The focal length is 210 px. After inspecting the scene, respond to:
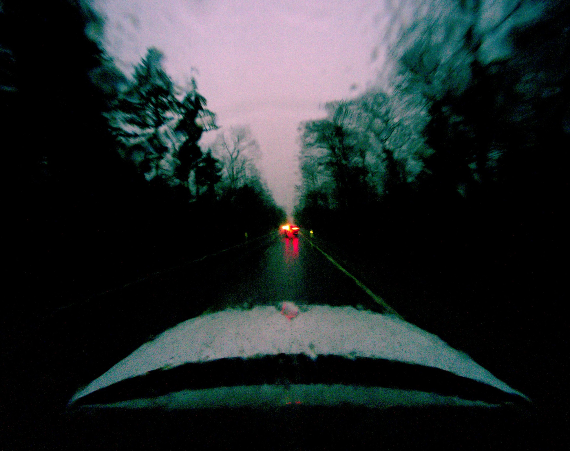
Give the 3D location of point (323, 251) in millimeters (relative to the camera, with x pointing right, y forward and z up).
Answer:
(1978, 12386, -1537)

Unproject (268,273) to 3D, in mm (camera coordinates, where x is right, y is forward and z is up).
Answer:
(-666, 7024, -1604)

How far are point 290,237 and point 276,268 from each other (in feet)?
71.8

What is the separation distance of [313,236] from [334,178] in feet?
42.8

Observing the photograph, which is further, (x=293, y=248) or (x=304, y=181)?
(x=304, y=181)

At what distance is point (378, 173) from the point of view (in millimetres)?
19417

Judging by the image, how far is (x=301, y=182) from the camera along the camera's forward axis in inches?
1397

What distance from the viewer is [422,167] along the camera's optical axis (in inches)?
534

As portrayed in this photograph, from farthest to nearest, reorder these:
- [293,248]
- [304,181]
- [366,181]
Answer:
1. [304,181]
2. [293,248]
3. [366,181]

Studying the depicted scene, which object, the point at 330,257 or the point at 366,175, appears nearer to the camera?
the point at 330,257

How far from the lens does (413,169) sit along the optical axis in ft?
48.3

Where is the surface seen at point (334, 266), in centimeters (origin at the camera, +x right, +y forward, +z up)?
(173, 817, -158)

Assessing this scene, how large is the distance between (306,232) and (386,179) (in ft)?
36.6

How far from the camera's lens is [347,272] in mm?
6922

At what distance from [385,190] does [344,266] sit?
14.5 metres

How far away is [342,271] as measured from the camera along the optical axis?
736cm

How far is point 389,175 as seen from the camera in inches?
774

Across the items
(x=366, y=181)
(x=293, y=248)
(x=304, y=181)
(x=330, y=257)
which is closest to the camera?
(x=330, y=257)

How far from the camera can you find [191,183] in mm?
24608

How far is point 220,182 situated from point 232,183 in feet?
36.0

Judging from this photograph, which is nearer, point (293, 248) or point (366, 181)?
point (366, 181)

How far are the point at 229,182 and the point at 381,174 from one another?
31125 mm

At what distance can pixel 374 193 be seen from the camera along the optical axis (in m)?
23.0
